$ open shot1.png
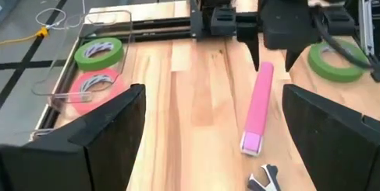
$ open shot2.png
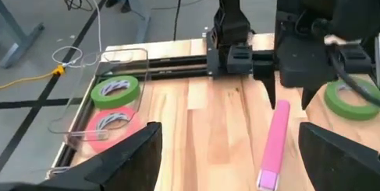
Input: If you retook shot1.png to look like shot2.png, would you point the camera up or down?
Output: up
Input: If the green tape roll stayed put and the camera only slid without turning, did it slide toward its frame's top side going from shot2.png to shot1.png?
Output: no
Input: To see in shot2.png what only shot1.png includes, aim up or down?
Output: down
